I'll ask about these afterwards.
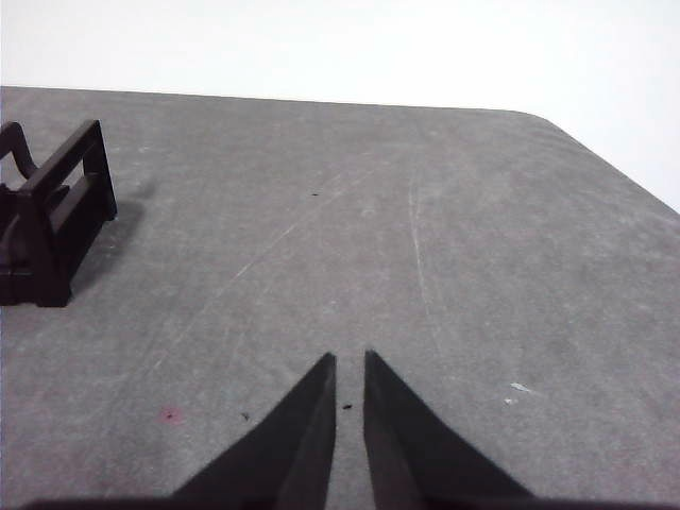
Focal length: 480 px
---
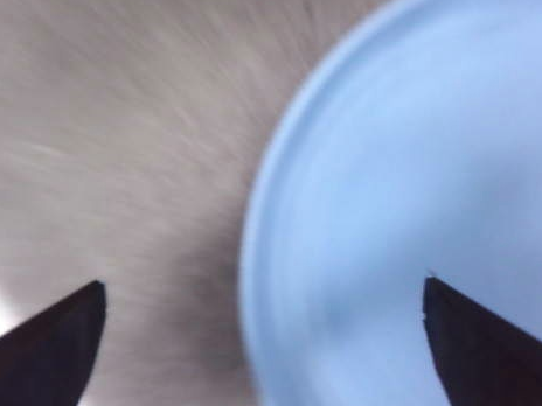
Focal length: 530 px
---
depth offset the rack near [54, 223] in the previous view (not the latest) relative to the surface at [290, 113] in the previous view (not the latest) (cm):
-34.6
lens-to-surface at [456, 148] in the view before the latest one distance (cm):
59.5
